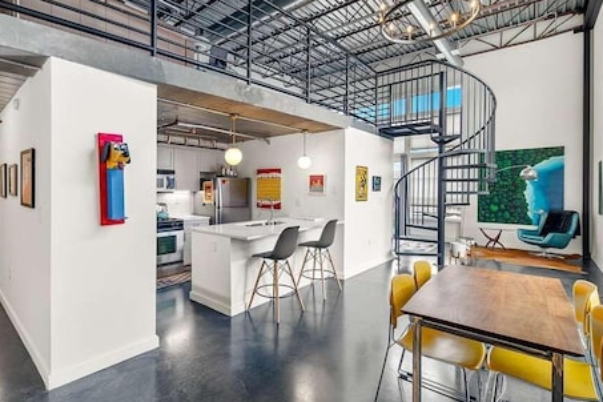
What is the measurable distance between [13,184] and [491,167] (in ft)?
20.8

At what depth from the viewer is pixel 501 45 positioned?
848 cm

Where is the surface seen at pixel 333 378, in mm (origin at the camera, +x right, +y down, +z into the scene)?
(226, 1398, 2792)

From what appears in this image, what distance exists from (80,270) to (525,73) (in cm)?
949

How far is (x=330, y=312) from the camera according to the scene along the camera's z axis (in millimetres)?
4223

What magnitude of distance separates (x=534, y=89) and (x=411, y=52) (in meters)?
2.84

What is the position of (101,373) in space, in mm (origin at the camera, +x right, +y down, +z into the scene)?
(-1632, 1396, 2641)

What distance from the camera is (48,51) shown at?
7.47 feet

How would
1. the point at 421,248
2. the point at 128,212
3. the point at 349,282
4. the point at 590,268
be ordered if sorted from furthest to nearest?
the point at 421,248 → the point at 590,268 → the point at 349,282 → the point at 128,212

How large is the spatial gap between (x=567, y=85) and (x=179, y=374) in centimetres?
924

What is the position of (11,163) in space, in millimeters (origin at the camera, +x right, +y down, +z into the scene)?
(-3236, -420, 3416)

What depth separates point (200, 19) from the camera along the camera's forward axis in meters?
6.44

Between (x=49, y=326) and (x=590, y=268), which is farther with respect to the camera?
(x=590, y=268)

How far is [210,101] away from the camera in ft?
12.3

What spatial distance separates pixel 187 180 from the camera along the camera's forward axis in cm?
731

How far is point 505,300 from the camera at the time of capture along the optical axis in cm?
243

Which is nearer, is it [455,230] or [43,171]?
[43,171]

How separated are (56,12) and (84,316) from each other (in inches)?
168

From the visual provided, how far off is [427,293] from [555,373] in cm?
82

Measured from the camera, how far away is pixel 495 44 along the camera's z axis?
8.60 meters

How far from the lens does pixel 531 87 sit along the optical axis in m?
8.20

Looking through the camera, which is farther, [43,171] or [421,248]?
[421,248]

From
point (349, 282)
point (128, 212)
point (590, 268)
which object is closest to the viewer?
point (128, 212)
